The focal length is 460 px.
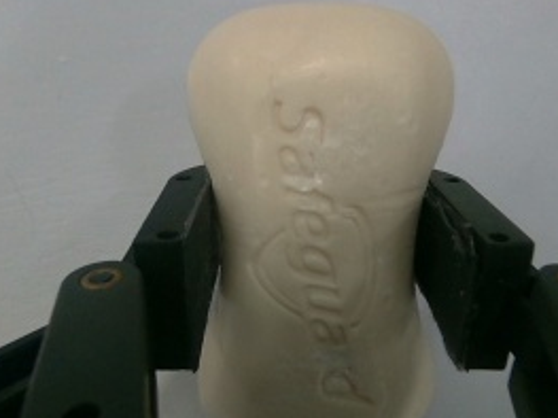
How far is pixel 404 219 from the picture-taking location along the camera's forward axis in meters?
0.09

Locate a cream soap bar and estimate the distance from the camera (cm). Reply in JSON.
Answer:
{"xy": [323, 223], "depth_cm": 8.1}

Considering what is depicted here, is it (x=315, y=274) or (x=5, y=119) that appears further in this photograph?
(x=5, y=119)

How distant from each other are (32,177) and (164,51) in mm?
49

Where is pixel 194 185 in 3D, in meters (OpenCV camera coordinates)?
(-0.017, -0.005, 0.094)

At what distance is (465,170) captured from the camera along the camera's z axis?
12.7 centimetres

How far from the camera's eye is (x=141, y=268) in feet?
0.25

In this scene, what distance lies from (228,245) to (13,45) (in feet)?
0.29

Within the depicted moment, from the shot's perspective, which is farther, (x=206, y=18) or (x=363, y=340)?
(x=206, y=18)

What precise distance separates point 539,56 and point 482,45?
17 millimetres

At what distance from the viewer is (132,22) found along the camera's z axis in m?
0.13

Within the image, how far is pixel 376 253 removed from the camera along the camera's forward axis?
0.08 metres

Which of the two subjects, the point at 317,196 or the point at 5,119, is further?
the point at 5,119

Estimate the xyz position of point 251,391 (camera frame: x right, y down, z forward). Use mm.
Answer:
(-6, 36, 91)

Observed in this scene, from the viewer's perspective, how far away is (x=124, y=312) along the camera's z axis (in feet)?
0.21

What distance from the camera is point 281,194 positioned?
82mm

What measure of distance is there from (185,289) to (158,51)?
0.255 ft

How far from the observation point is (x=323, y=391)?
0.284 feet
